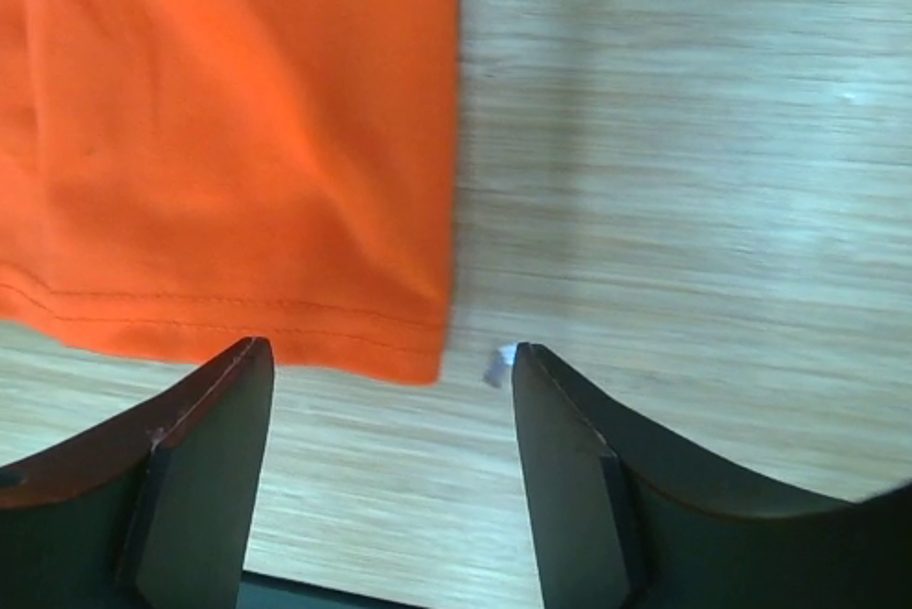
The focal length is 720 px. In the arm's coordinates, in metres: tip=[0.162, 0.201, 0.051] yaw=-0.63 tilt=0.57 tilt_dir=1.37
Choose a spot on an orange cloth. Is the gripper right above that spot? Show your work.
Orange cloth: pixel (135, 74)
Where the gripper would land: (421, 309)
Error right in the image: about -0.067 m
Error up in the image: about 0.054 m
Image right, in the arm's axes = (cos(yaw), sin(yaw)) = (cos(-0.63), sin(-0.63)) = (0.808, -0.589)
Image up, in the arm's axes = (-sin(yaw), cos(yaw)) = (0.589, 0.808)
Move = error right * image right + error up * image up = -0.067 * (0.808, -0.589) + 0.054 * (0.589, 0.808) = (-0.022, 0.083) m
New position = tip + move = (0.162, 0.201) + (-0.022, 0.083) = (0.140, 0.284) m
Distance to move = sqrt((-0.022)^2 + 0.083^2) = 0.086 m
Lined up (within 0.02 m)? 0.086 >= 0.02, so no
